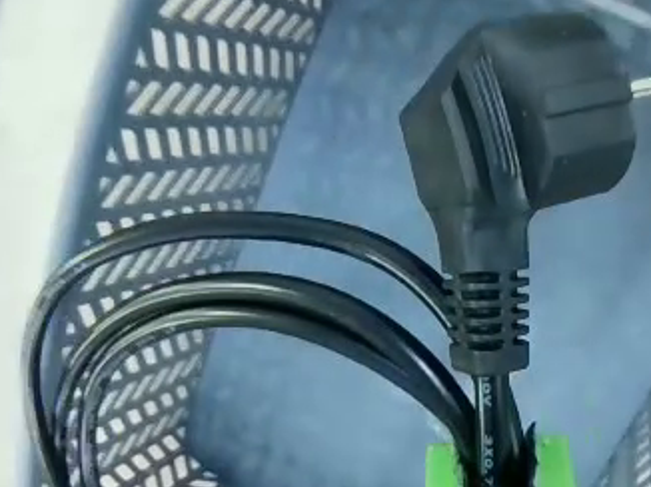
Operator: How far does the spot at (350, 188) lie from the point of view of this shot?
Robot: ~327 millimetres
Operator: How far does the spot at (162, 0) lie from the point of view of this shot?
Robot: ~228 millimetres
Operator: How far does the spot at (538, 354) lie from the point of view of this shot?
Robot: ~302 millimetres
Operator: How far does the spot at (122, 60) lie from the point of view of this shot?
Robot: ~228 millimetres
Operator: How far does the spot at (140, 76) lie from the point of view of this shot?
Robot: ~239 millimetres
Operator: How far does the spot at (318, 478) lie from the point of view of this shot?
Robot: ~360 millimetres
